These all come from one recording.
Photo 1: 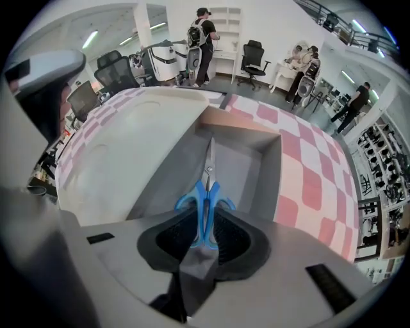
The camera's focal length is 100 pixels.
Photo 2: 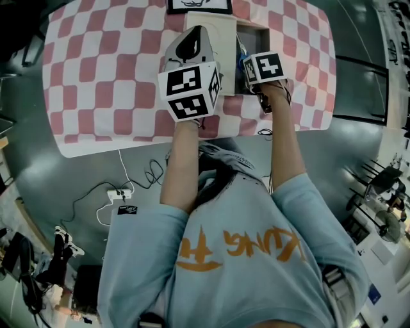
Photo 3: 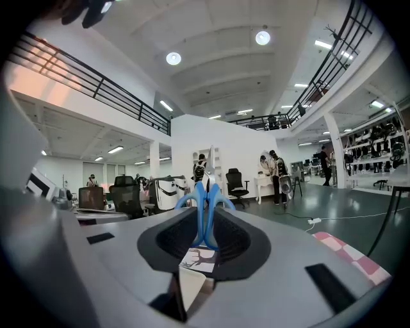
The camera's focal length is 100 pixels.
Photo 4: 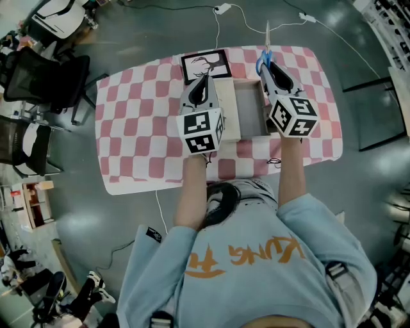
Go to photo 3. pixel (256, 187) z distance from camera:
2.84 m.
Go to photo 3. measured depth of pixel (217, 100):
6.08 m.
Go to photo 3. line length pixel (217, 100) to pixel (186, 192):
6.22 m.
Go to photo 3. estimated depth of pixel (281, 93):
3.81 m.
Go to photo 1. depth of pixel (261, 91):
1.84 m.
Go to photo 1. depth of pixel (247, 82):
2.02 m.
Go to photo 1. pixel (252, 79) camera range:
2.05 m.
